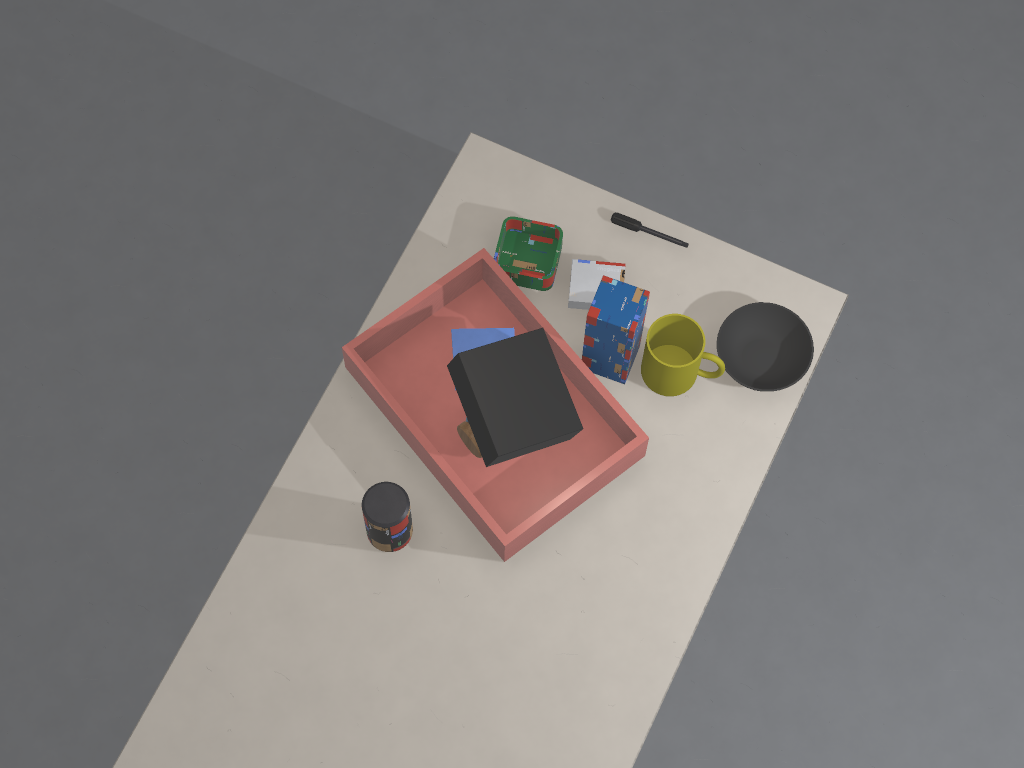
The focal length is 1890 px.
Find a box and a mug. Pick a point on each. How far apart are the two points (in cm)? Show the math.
Box: pixel (614, 329), depth: about 262.2 cm
Mug: pixel (675, 355), depth: about 279.8 cm
Gap across the image: about 10.5 cm
Depth gap = 279.8 - 262.2 = 17.6 cm
Distance = sqrt(gap across the image^2 + depth gap^2) = sqrt(10.5^2 + 17.6^2) = 20.5 cm
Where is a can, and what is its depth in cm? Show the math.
Position in the image: (387, 516)
Opposite edges: (364, 519), (410, 514)
Apparent size = sqrt((410 - 364)^2 + (519 - 514)^2) = 46 px
Actual size: about 6.3 cm
Depth = focal length * actual size / apparent size = 1890 * 6.3 / 46 = 258.8 cm
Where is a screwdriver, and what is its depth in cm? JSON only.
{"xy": [639, 226], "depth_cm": 286.5}
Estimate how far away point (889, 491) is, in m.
3.454
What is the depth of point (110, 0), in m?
3.834
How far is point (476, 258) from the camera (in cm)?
277.6
